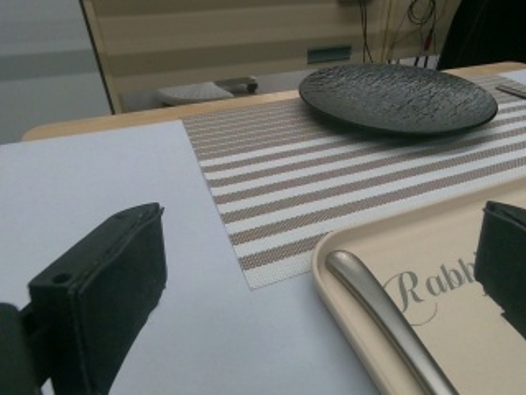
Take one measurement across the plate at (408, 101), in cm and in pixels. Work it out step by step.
Real size ~ 19.9 cm
Opposite edges: (300, 85), (495, 113)
Size in pixels = sqrt((495 - 300)**2 + (113 - 85)**2) = 197 px
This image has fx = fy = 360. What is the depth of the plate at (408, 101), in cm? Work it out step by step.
Distance = focal length * real size / size in pixels = 360 * 19.9 / 197 = 36.4 cm
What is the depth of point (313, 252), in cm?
21.9
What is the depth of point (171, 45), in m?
1.285
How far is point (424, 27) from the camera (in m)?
1.629
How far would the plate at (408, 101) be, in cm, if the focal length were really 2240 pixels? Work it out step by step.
Distance = focal length * real size / size in pixels = 2240 * 19.9 / 197 = 226.3 cm
